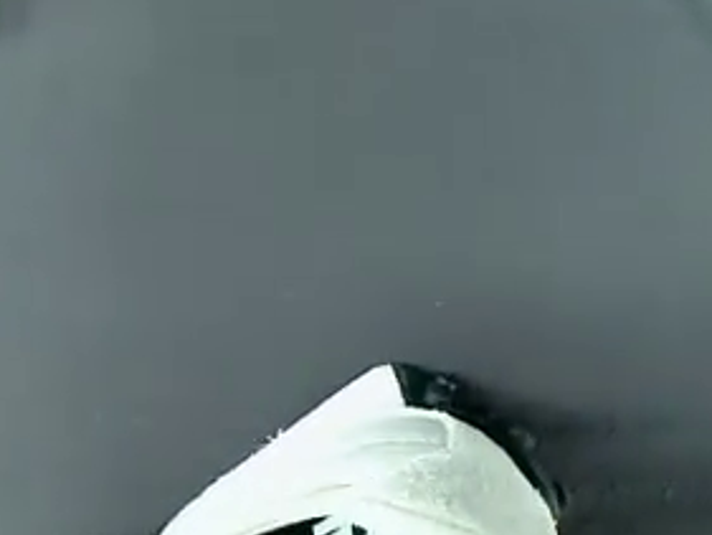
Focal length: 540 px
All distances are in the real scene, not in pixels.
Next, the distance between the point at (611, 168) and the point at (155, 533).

roughly 235 mm

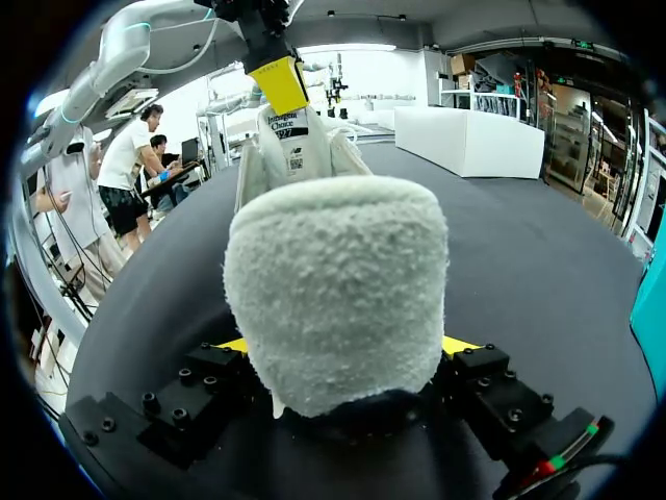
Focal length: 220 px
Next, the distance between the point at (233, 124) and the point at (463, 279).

roughly 4824 mm

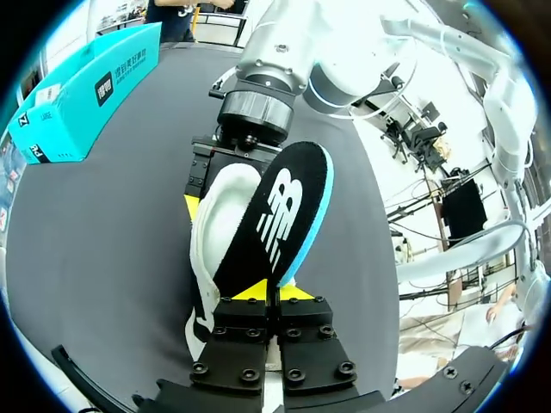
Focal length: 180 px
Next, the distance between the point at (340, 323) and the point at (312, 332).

roughly 250 mm

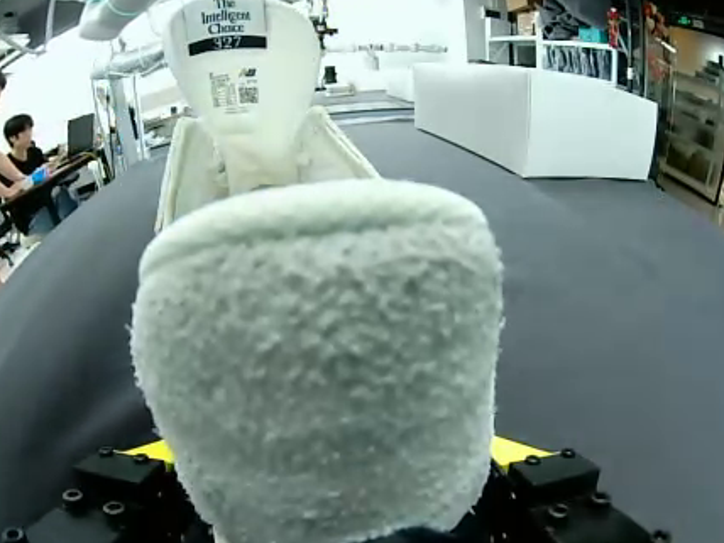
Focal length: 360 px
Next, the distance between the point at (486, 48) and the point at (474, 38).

roughly 214 mm

